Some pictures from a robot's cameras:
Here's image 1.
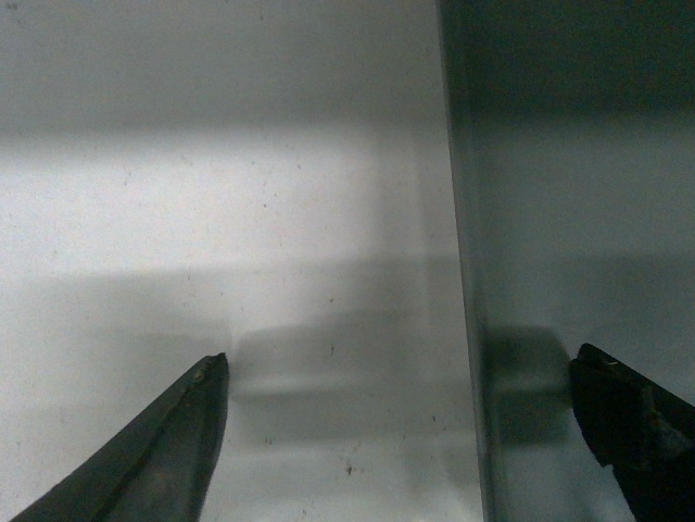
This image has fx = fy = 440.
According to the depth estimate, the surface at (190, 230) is 107mm from the camera.
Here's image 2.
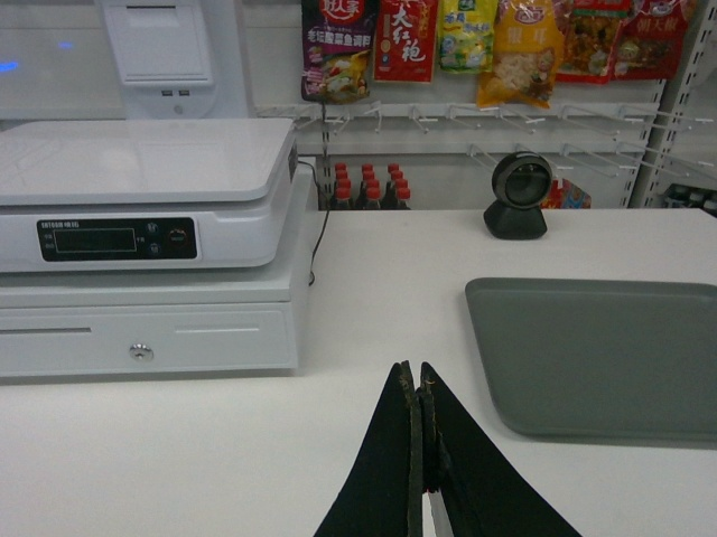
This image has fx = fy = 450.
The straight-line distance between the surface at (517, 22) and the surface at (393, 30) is 285mm.
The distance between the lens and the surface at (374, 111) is 1157mm.
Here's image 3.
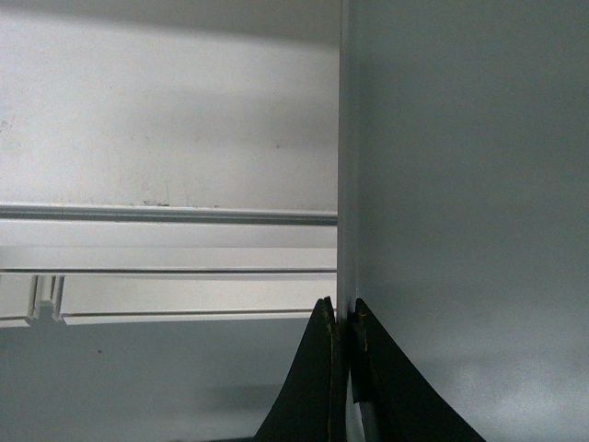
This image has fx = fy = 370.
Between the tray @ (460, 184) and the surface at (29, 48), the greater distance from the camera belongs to the surface at (29, 48).
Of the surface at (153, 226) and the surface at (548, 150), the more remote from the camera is the surface at (153, 226).
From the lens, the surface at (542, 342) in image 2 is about 496mm away.
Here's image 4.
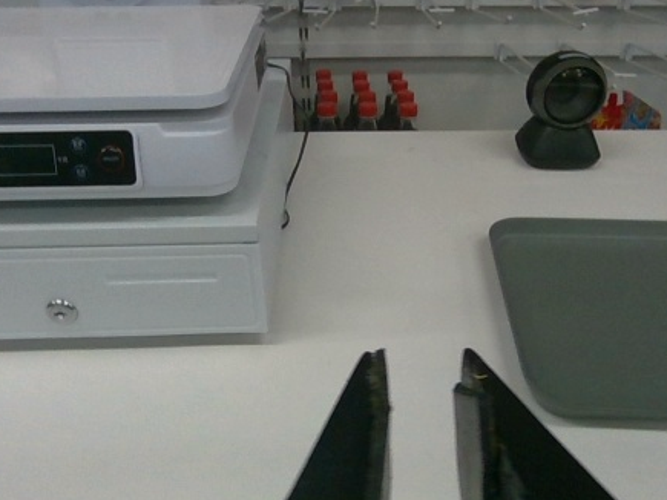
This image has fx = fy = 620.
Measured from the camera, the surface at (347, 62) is 1235mm away.
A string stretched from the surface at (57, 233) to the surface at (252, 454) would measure 195mm.
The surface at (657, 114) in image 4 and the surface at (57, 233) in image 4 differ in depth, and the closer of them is the surface at (57, 233) in image 4.
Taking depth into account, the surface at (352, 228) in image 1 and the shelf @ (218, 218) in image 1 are 33mm apart.
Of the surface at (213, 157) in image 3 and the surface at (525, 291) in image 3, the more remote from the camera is the surface at (213, 157) in image 3.
